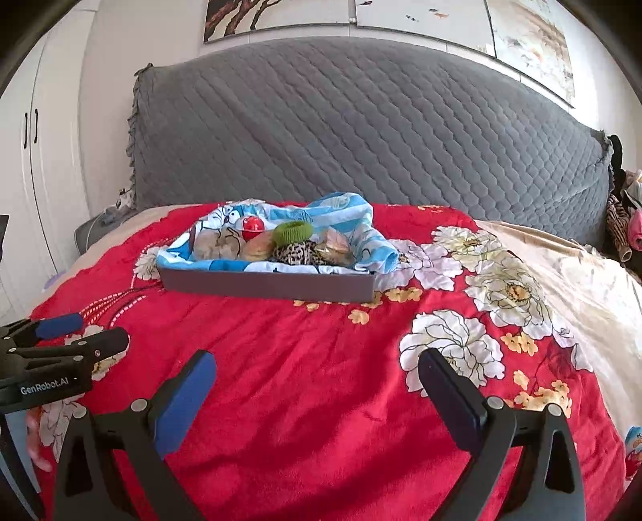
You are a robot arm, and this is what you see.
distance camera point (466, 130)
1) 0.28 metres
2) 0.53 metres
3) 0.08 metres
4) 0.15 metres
2
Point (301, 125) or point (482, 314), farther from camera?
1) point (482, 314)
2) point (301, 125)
2
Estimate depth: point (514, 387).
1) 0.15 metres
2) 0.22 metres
1
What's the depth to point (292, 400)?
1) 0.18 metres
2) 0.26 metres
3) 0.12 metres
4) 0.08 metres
1
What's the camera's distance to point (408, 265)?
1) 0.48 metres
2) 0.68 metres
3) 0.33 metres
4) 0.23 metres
3
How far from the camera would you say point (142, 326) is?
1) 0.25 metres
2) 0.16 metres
1
